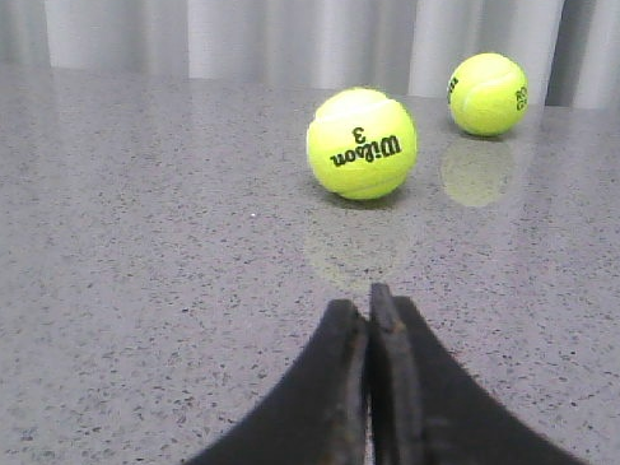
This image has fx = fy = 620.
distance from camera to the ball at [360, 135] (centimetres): 36.2
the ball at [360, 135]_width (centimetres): 6.6
